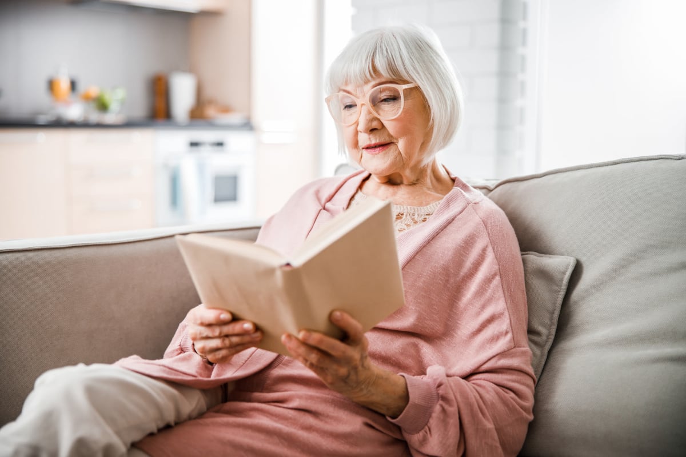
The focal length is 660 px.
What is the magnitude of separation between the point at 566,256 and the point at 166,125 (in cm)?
311

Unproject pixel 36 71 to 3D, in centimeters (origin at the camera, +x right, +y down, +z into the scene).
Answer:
(-191, -98, 411)

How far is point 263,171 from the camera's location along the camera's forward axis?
4438mm

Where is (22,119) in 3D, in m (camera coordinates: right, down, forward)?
(-1.80, -0.61, 3.71)

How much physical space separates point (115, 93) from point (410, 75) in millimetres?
3278

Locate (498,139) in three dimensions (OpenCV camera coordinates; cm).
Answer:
(83, -47, 352)

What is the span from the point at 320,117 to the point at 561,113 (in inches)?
80.6

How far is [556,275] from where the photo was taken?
1.31 metres

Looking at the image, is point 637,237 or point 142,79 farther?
point 142,79

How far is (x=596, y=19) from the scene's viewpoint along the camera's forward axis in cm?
281

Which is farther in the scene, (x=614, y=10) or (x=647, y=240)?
(x=614, y=10)

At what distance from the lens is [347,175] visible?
1578 millimetres

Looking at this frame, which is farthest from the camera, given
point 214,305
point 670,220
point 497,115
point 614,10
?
point 497,115

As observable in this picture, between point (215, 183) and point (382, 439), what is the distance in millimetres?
3337

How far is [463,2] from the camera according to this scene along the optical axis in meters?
3.52

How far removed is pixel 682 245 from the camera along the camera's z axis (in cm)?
121

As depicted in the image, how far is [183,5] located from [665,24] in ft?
9.76

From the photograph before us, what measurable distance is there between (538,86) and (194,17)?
8.95 ft

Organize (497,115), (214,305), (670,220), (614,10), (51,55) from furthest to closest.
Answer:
(51,55) → (497,115) → (614,10) → (670,220) → (214,305)

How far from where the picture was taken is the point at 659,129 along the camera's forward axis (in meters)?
2.61

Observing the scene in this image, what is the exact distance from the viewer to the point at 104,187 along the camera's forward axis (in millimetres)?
3828

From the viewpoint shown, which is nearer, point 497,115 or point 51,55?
point 497,115

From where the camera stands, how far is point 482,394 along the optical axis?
111 cm
